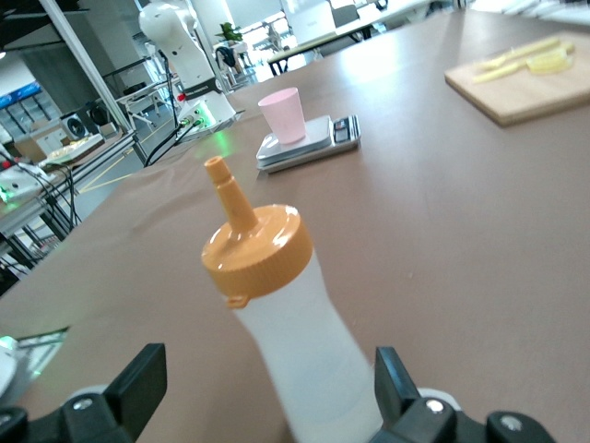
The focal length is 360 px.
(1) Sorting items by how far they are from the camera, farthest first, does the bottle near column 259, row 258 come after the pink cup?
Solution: yes
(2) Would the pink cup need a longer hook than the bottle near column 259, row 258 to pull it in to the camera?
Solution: yes
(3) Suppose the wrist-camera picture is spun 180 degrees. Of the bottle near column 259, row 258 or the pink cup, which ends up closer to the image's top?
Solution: the bottle
